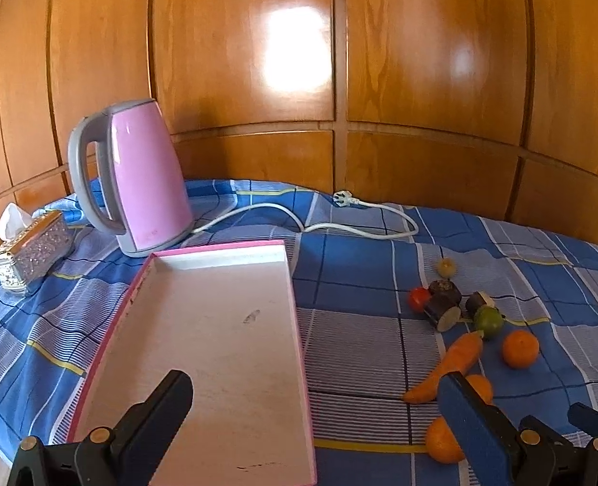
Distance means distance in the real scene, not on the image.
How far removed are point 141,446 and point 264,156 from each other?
558 millimetres

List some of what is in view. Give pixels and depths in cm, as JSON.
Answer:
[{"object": "pink tray", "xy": [221, 335], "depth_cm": 27.2}]

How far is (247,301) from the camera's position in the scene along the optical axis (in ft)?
1.042

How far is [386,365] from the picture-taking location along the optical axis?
238mm

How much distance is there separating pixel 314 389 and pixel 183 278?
22.8cm

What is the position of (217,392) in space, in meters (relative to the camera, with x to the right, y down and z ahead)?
(-0.069, 0.120, 0.213)

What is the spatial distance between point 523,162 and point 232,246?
1.935 feet

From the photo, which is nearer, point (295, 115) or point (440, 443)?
point (440, 443)

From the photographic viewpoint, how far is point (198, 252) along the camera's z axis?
0.374 metres

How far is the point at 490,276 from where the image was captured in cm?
34.6

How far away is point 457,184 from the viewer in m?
0.528

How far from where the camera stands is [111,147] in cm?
34.3

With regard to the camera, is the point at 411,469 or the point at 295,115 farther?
the point at 295,115

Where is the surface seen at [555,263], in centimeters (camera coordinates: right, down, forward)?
(45.2, 1.7, 37.5)

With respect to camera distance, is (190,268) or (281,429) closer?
(281,429)

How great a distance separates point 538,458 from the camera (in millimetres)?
40

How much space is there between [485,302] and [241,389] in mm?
265

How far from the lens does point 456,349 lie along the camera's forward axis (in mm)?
220
